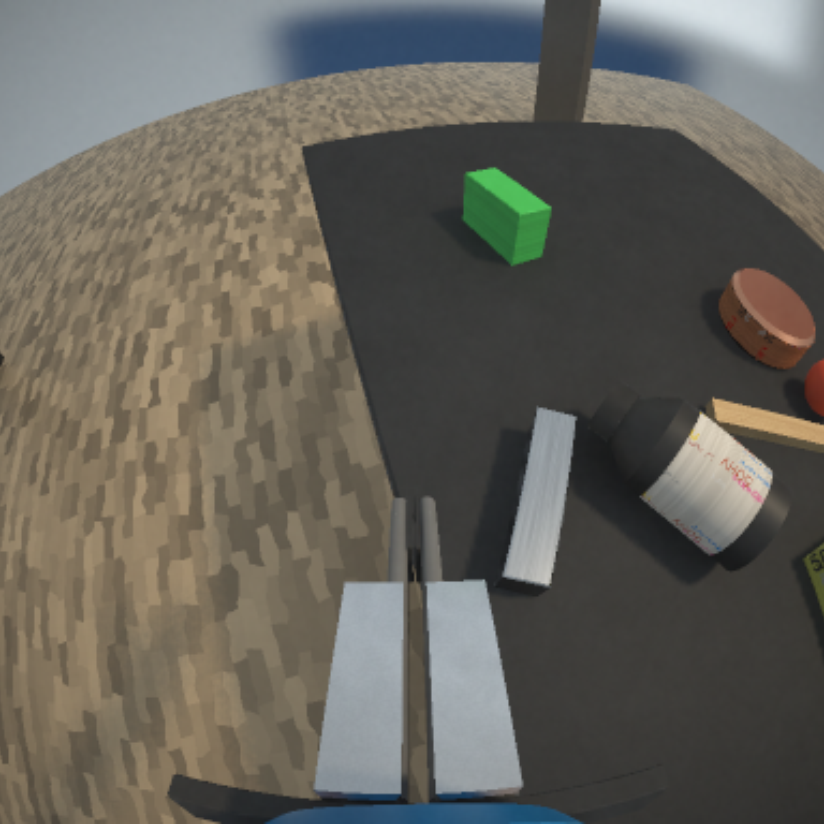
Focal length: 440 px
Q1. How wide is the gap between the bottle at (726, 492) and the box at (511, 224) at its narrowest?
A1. 14 cm

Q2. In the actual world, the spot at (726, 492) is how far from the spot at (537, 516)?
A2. 9 cm

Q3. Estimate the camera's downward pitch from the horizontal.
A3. 57°

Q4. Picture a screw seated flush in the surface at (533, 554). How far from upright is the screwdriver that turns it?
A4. 0°

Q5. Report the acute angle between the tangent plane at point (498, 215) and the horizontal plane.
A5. 89°

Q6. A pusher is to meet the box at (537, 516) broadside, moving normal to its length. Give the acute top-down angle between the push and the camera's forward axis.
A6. 73°

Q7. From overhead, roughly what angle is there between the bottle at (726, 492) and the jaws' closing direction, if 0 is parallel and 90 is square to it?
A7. 46°

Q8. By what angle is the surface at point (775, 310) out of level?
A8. 0°

